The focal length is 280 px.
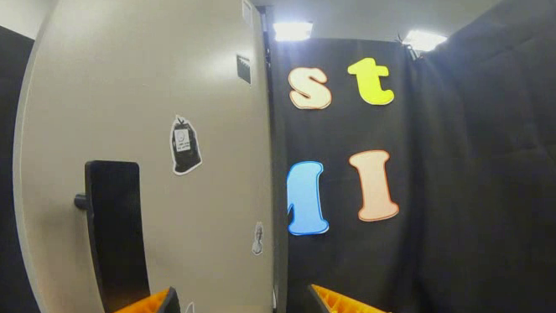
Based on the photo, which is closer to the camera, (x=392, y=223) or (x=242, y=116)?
(x=242, y=116)

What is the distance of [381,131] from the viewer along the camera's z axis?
1.049m

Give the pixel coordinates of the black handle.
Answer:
(115, 232)

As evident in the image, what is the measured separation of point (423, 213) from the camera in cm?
92.8

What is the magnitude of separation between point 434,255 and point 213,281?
35.76 inches

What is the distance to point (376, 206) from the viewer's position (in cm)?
94.9

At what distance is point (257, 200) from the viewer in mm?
353

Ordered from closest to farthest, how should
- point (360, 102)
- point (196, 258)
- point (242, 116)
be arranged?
point (196, 258) < point (242, 116) < point (360, 102)

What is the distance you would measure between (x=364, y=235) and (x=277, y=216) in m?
0.659

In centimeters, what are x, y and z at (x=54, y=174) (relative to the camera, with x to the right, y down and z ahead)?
(-12.5, 0.9, 11.2)

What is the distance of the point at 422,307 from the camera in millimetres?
769

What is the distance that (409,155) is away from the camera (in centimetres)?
101.5

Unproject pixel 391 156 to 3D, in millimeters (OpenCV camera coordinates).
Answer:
(458, -5, 1014)

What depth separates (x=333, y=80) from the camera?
113.0 centimetres

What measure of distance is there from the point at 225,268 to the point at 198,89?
217 millimetres

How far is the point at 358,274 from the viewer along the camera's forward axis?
87.5 centimetres

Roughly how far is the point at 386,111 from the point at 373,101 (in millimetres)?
73

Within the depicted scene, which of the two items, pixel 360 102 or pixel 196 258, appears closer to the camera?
pixel 196 258
